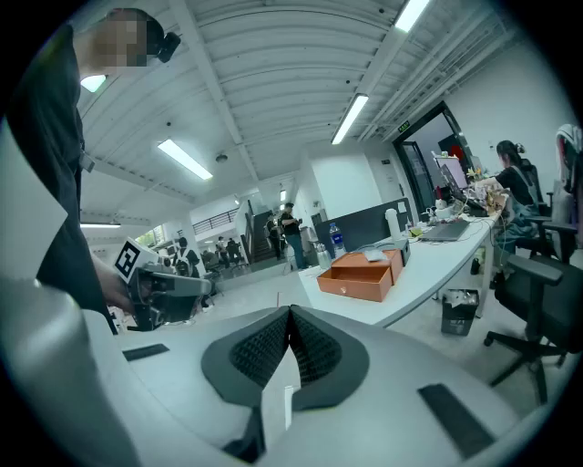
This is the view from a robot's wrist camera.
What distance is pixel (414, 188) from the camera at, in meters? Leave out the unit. 2.937
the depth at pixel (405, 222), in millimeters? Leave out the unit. 882
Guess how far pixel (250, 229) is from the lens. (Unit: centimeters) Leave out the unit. 448.4
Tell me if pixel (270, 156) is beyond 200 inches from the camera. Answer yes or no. No
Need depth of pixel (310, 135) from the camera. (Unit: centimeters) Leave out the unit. 249.6
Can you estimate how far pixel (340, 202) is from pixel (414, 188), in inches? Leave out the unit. 96.5
